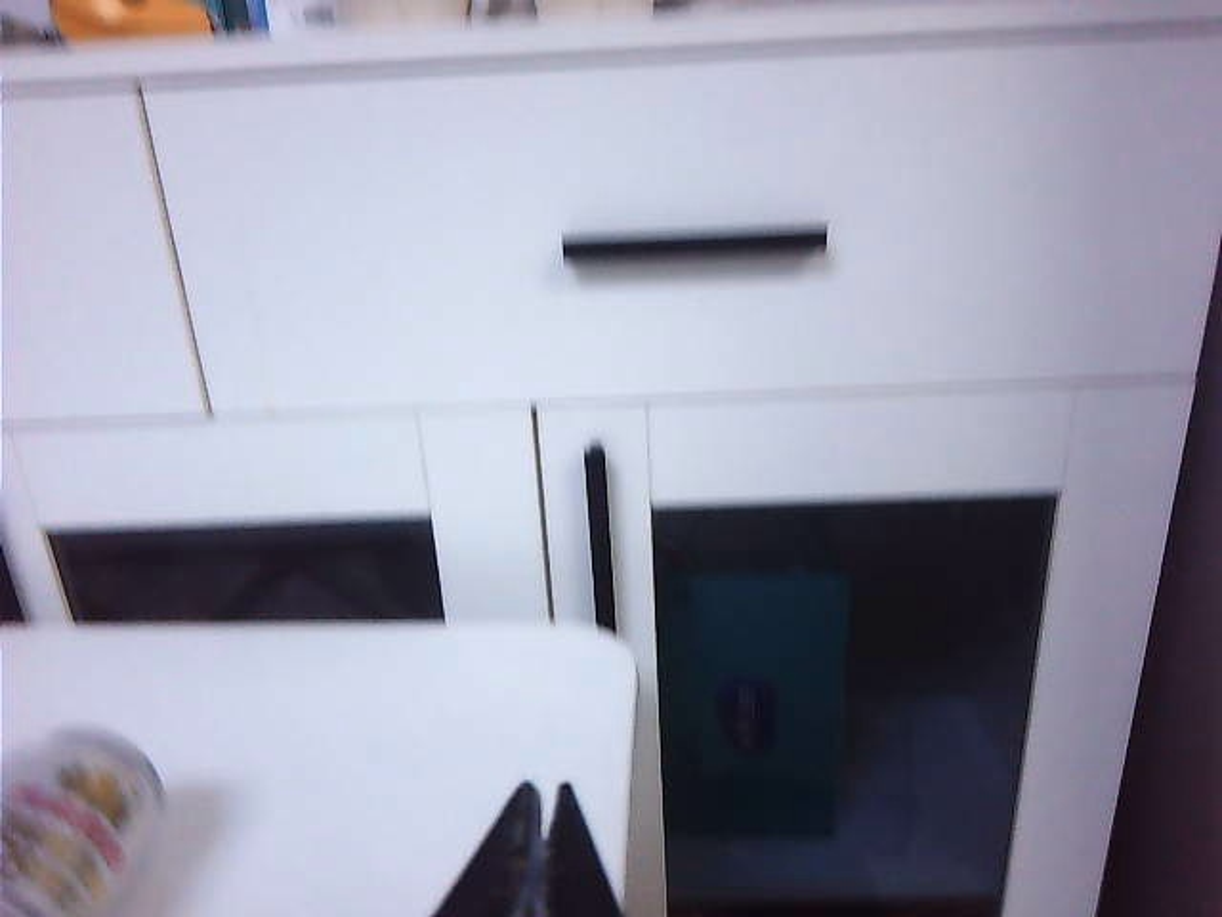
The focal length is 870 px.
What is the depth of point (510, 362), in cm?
53.0
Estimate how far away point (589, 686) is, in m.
0.47
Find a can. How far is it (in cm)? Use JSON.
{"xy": [83, 793], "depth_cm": 30.9}
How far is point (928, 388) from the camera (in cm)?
53.2
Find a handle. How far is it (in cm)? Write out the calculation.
Location: (787, 239)
Opposite edges: (564, 251), (825, 239)
Span in pixels = √((825 - 564)² + (251 - 239)²) = 261 px
Actual span ≈ 14.7 cm
Distance from the camera = focal length · actual span / span in pixels = 870 · 14.7 / 261 = 49.0 cm
